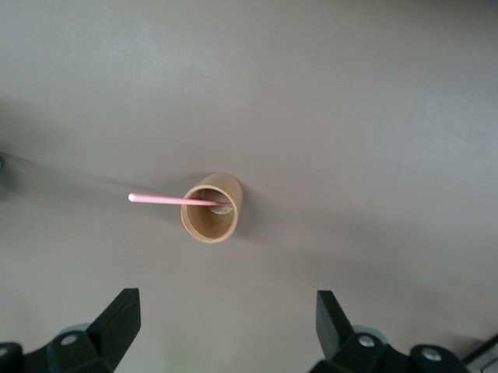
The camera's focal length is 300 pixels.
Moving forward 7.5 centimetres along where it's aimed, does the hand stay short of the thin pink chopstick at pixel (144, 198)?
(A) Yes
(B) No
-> (A) Yes
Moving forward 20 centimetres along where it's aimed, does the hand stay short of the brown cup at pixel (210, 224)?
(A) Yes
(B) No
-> (A) Yes
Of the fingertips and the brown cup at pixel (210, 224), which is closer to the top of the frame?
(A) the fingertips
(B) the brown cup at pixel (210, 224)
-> (B) the brown cup at pixel (210, 224)
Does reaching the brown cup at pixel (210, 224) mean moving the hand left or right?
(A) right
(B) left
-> (B) left
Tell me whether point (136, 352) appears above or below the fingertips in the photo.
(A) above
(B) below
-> (B) below
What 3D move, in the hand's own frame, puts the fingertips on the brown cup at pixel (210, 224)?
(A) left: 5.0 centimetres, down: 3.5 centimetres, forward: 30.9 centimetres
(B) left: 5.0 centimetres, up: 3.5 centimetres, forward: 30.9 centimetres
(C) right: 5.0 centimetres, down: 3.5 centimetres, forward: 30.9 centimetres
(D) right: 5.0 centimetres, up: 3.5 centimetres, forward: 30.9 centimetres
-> (A) left: 5.0 centimetres, down: 3.5 centimetres, forward: 30.9 centimetres
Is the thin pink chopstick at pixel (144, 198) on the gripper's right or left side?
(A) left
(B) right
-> (A) left
